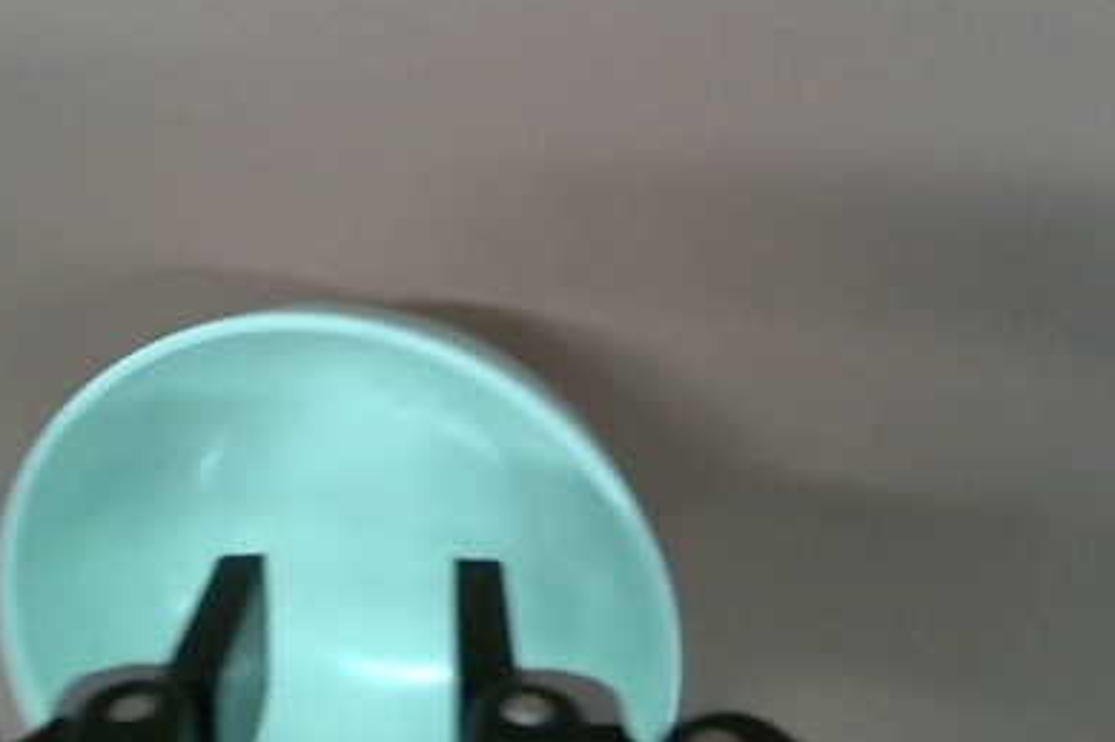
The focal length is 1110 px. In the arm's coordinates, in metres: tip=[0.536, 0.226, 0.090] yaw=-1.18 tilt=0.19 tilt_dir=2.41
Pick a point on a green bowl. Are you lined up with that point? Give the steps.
Green bowl: pixel (342, 502)
Where the gripper would land: (450, 418)
Gap right in the image ≈ -0.026 m
Gap up in the image ≈ -0.023 m
Image right, in the arm's axes = (cos(yaw), sin(yaw)) = (cos(-1.18), sin(-1.18)) = (0.381, -0.925)
Image up, in the arm's axes = (-sin(yaw), cos(yaw)) = (0.925, 0.381)
Move = gap right · image right + gap up · image up = -0.026 · (0.381, -0.925) + (-0.023) · (0.925, 0.381) = (-0.031, 0.015) m
New position = tip + move = (0.536, 0.226) + (-0.031, 0.015) = (0.505, 0.241) m
Distance to move = √((-0.031)² + 0.015²) = 0.034 m
Lined up (within 0.02 m)? 0.034 ≥ 0.02, so no
